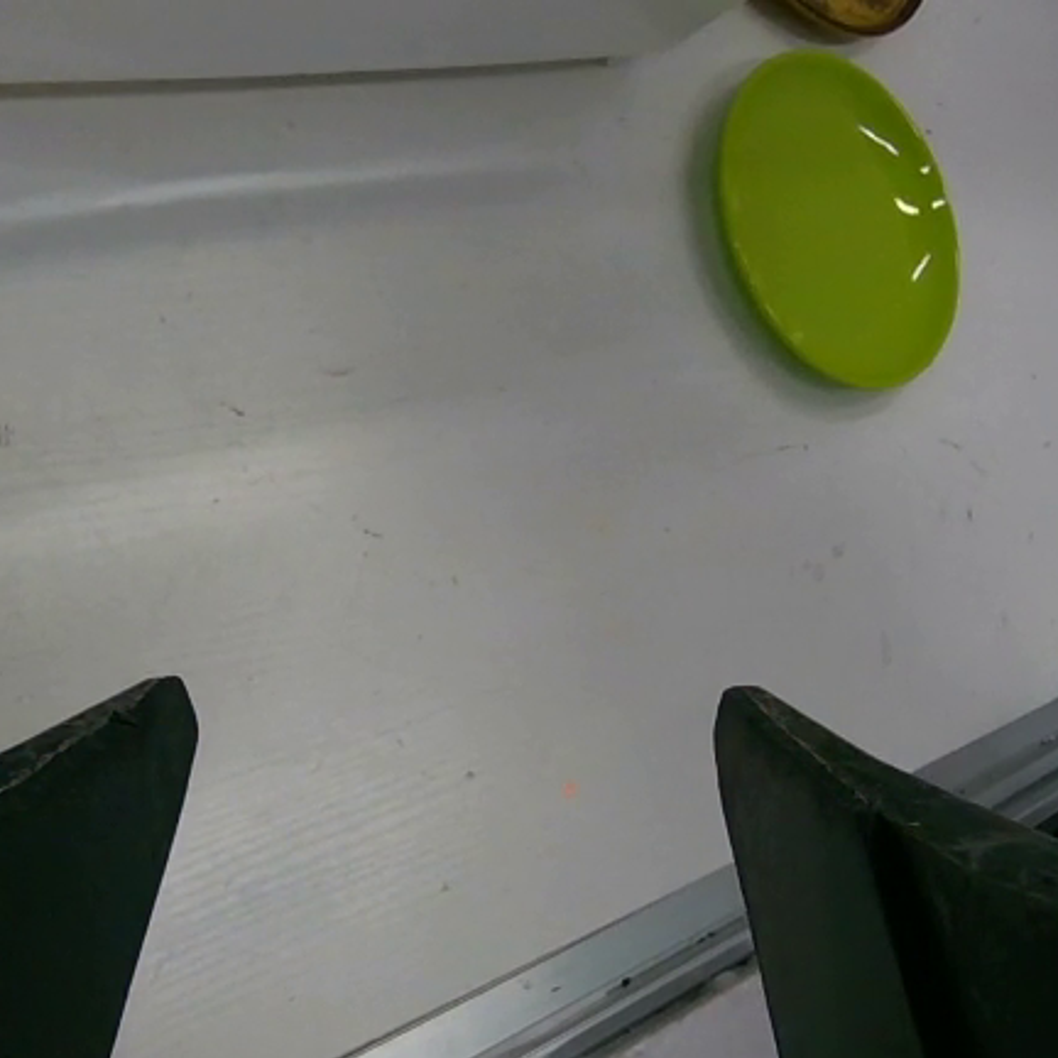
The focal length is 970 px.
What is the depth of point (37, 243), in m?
0.271
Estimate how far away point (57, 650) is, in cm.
26.5
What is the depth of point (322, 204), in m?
0.315
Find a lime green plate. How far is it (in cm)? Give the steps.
Location: (836, 219)
Edge pixels: (783, 58), (893, 385)
Size in pixels = √((893 - 783)² + (385 - 58)²) = 345 px
True size ≈ 15.0 cm
Depth = focal length · true size / size in pixels = 970 · 15.0 / 345 = 42.2 cm
